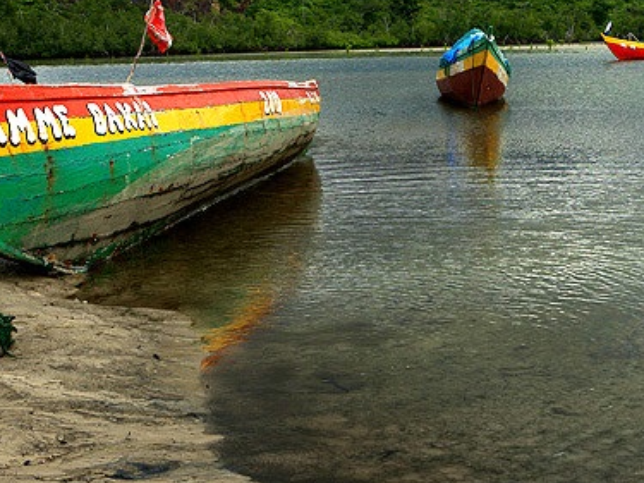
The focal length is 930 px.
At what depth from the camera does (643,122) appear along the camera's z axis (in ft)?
93.9

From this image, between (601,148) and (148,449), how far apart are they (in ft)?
60.8

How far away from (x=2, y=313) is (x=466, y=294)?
16.0 feet

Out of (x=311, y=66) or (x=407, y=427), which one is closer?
(x=407, y=427)

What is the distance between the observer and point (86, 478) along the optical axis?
20.0ft

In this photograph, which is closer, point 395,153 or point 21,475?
point 21,475

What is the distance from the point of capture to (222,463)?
6.54 m

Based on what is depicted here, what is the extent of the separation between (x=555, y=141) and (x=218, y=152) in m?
12.1

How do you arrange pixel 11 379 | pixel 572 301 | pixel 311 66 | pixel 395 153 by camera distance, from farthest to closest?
pixel 311 66, pixel 395 153, pixel 572 301, pixel 11 379

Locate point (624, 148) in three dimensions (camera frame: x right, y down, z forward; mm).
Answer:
(7524, -2298, 22557)

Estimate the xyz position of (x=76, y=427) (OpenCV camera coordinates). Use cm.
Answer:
(-175, 133, 697)

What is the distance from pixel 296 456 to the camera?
6.63 m

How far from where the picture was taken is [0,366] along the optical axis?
8025 mm

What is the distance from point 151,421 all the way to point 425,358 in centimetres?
256

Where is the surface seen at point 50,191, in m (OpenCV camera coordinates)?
(-3.21, -0.61, 11.37)

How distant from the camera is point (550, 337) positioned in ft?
29.2

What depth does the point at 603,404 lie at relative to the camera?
730 centimetres

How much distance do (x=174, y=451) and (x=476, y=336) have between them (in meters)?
3.50

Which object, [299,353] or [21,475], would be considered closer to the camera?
[21,475]

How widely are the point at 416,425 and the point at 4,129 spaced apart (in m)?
6.34

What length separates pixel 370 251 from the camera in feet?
42.5

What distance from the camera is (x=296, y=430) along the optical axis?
7.07 meters

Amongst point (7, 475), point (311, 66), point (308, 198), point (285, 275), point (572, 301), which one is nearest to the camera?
point (7, 475)
